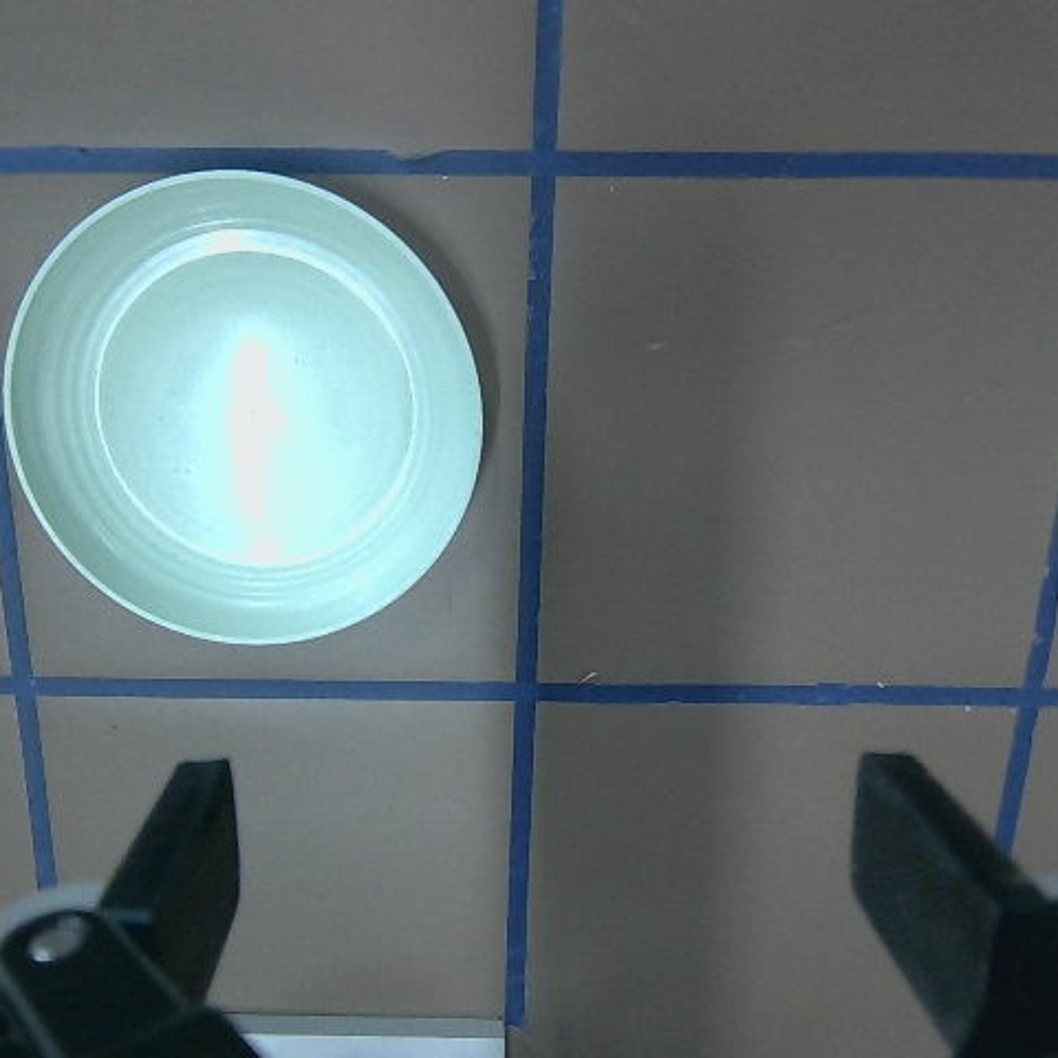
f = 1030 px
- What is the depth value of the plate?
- 44.3 centimeters
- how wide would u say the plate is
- 19.6 centimeters
